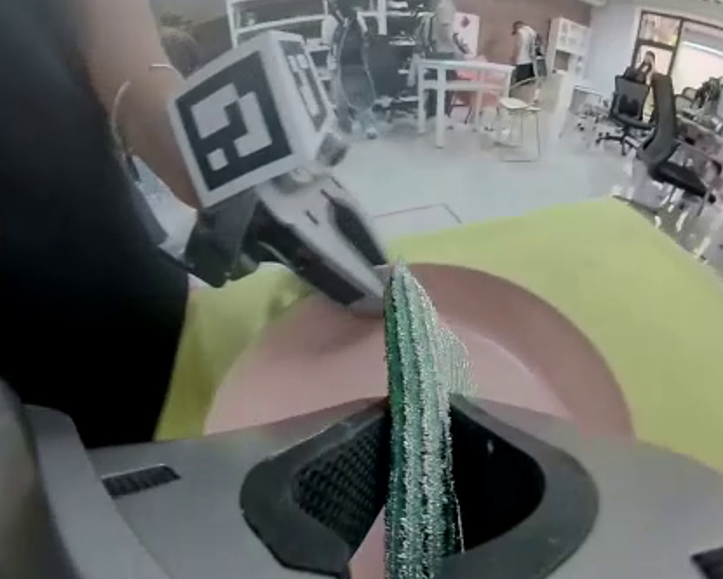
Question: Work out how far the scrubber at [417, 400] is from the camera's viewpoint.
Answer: 8.6cm.

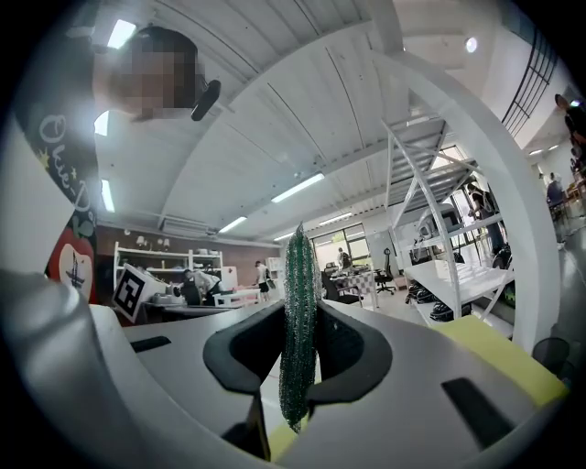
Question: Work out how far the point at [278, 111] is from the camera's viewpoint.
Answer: 144.5cm.

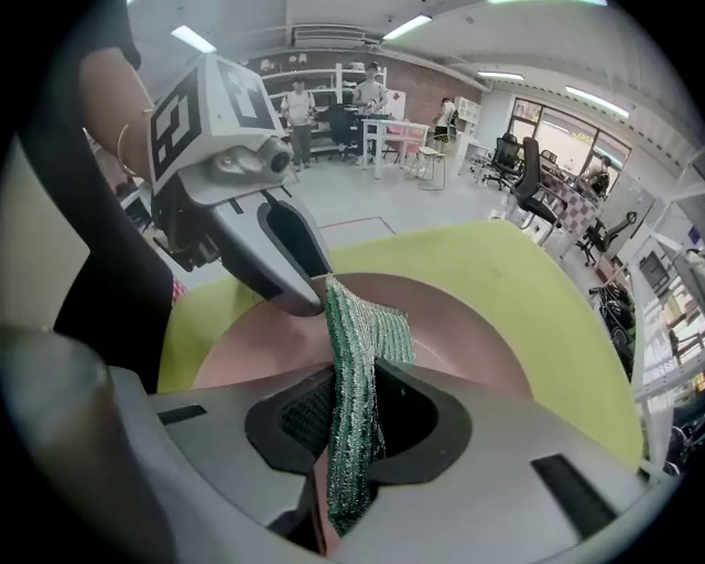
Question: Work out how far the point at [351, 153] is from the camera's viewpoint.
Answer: 286.2cm.

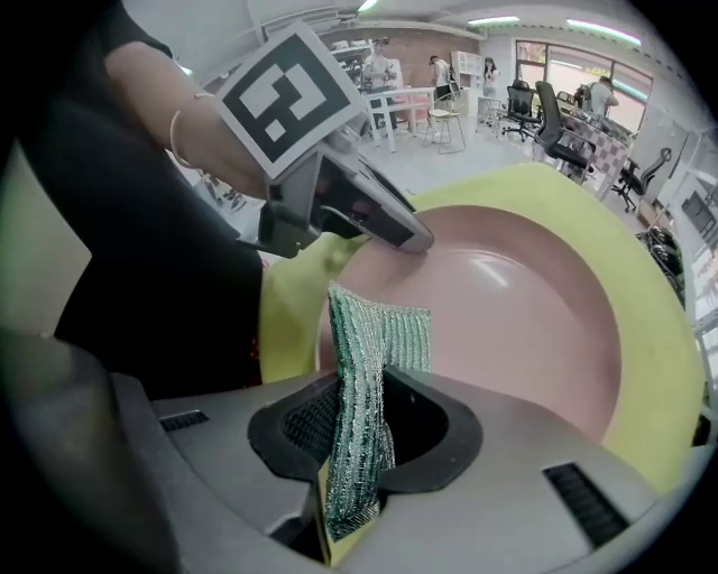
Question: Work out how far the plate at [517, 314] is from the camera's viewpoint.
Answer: 12.8cm.

